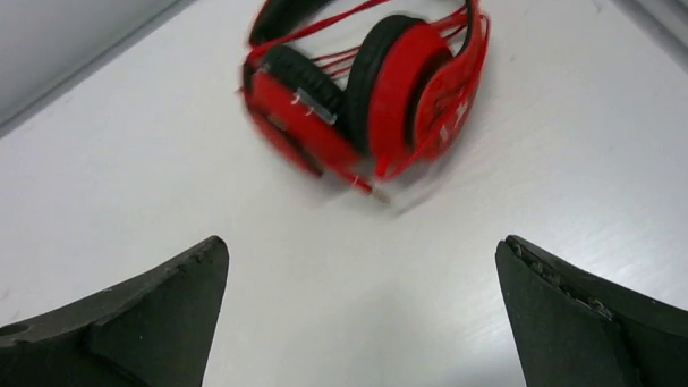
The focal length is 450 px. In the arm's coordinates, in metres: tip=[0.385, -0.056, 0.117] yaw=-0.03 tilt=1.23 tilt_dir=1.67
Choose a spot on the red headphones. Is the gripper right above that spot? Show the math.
Red headphones: pixel (401, 110)
Going straight down, the gripper lands at: (439, 290)
Offset right in the picture ≈ -0.001 m
Offset up in the picture ≈ 0.084 m
Picture right, in the arm's axes = (cos(yaw), sin(yaw)) = (cos(-0.03), sin(-0.03)) = (1.000, -0.030)
Picture up, in the arm's axes = (-sin(yaw), cos(yaw)) = (0.030, 1.000)
Move = offset right × picture right + offset up × picture up = -0.001 × (1.000, -0.030) + 0.084 × (0.030, 1.000) = (0.002, 0.084) m
New position = tip + move = (0.385, -0.056) + (0.002, 0.084) = (0.387, 0.028) m
Distance to move = √(0.002² + 0.084²) = 0.084 m
Lined up (within 0.02 m)? 0.084 ≥ 0.02, so no
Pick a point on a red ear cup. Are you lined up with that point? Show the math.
Red ear cup: pixel (416, 55)
Going straight down, the gripper lands at: (439, 290)
Offset right in the picture ≈ 0.011 m (as if seen from straight overhead; perspective puts the point's pixel left of the landing spot)
Offset up in the picture ≈ 0.111 m
Picture right, in the arm's axes = (cos(yaw), sin(yaw)) = (cos(-0.03), sin(-0.03)) = (1.000, -0.030)
Picture up, in the arm's axes = (-sin(yaw), cos(yaw)) = (0.030, 1.000)
Move = offset right × picture right + offset up × picture up = 0.011 × (1.000, -0.030) + 0.111 × (0.030, 1.000) = (0.014, 0.111) m
New position = tip + move = (0.385, -0.056) + (0.014, 0.111) = (0.399, 0.055) m
Distance to move = √(0.014² + 0.111²) = 0.112 m
Lined up (within 0.02 m)? 0.112 ≥ 0.02, so no
